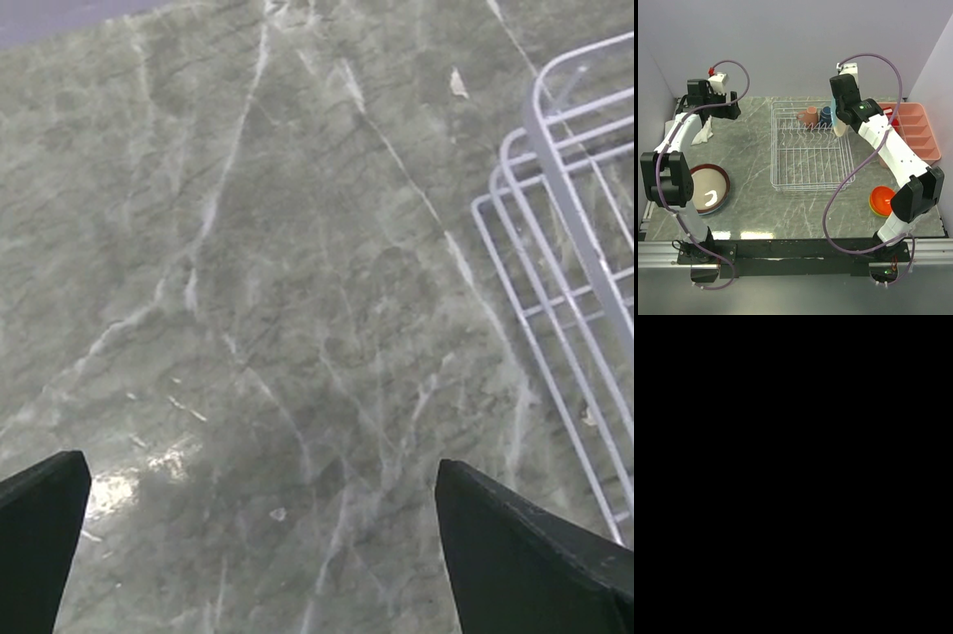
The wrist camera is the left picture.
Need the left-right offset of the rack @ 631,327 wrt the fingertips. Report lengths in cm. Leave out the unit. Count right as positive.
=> +12.8
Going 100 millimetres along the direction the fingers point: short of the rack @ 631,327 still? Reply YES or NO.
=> NO
